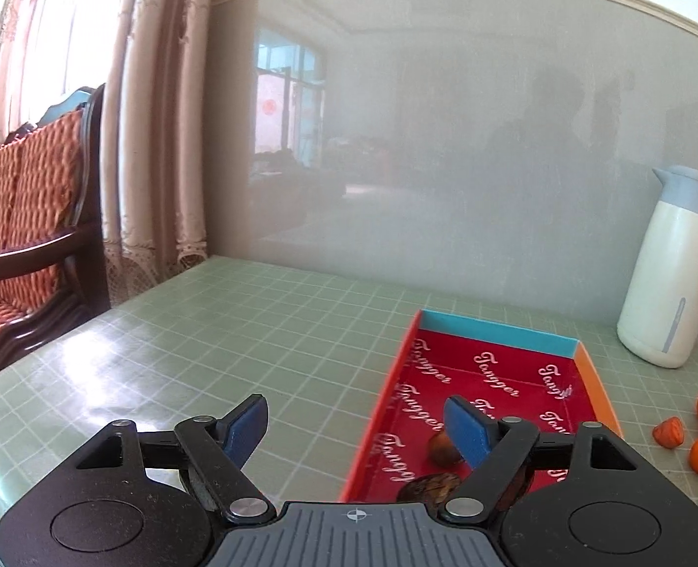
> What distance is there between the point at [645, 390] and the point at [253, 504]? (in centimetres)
Best guess: 45 centimetres.
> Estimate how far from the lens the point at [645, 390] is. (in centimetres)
31 centimetres.
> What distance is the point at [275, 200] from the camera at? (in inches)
The camera is 25 inches from the point at [275, 200].
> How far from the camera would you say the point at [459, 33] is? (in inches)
I'd estimate 17 inches.
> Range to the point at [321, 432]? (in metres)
0.26 metres from the camera.
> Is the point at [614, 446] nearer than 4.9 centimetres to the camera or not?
no
